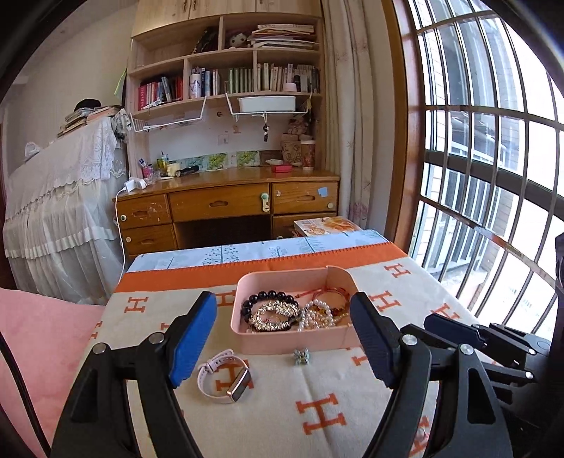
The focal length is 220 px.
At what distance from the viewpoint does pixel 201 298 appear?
10.5 cm

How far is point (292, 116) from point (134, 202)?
1.117 m

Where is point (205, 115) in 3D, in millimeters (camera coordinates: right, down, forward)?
(-507, -837, 1236)

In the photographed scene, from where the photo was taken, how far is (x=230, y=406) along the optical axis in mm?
185

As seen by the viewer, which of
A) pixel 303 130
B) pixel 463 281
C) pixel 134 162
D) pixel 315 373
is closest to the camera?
pixel 315 373

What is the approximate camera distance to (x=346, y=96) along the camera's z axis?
0.820 metres

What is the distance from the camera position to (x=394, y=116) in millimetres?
713

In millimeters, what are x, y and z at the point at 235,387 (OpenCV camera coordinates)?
(-48, 158, 189)

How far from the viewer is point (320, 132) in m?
1.180

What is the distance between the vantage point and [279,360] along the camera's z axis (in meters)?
0.246

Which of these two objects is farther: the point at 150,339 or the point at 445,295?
the point at 445,295

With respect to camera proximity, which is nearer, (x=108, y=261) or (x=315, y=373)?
(x=315, y=373)

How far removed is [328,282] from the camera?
1.187 ft

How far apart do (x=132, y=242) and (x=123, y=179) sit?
0.425m

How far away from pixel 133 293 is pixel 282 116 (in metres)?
1.375

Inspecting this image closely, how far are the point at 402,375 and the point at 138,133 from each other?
5.033 feet

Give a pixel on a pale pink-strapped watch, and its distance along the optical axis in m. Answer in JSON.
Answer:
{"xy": [226, 377], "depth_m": 0.221}

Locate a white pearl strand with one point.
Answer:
[316,317]

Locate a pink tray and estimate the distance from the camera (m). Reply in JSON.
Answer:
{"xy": [293, 344], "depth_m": 0.245}

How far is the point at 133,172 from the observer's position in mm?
1067
